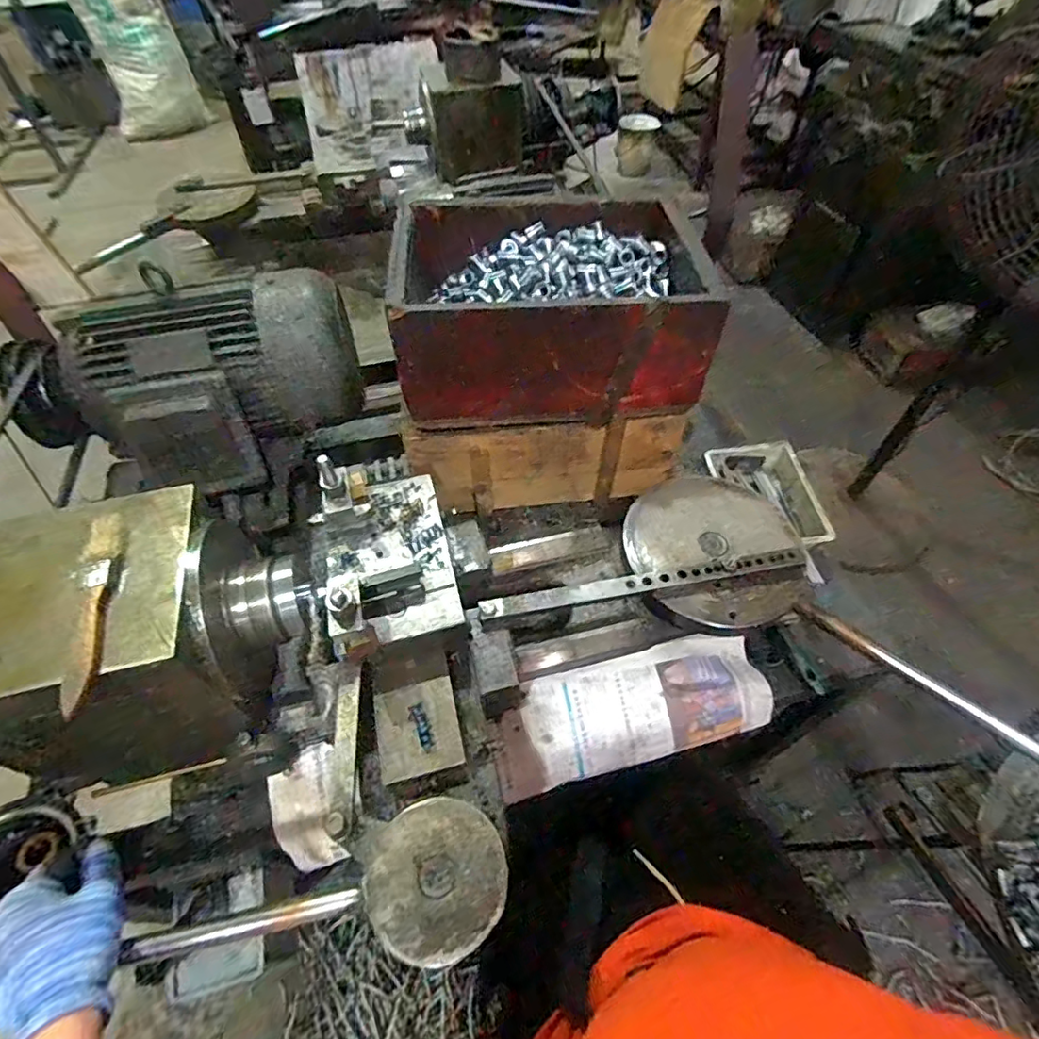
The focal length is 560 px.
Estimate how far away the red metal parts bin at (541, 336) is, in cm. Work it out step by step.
Opposite edges: (384, 311), (729, 311)
Actual span parallel to the image plane ≈ 41.9 cm
Apparent span = 729 - 384 = 345 px
Distance = focal length · actual span / apparent span = 560 · 41.9 / 345 = 68.0 cm
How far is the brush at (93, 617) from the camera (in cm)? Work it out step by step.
Opposite edges: (110, 514), (71, 720)
Actual span parallel to the image plane ≈ 14.1 cm
Apparent span = √((110 - 71)² + (720 - 514)²) = 210 px
Distance = focal length · actual span / apparent span = 560 · 14.1 / 210 = 37.6 cm
